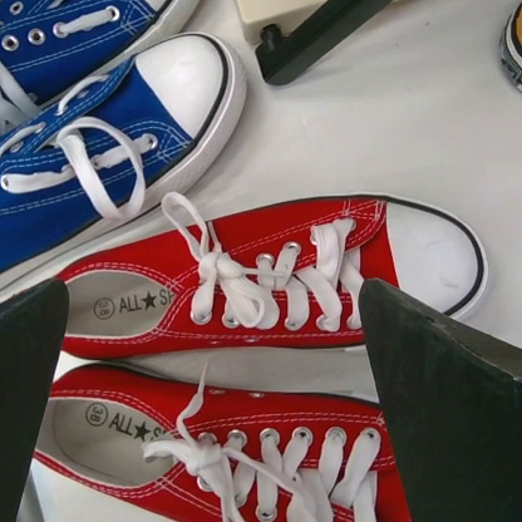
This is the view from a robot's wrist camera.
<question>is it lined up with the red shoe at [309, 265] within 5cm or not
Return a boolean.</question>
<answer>False</answer>
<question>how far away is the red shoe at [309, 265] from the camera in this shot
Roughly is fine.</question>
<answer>It's roughly 25cm from the lens.</answer>
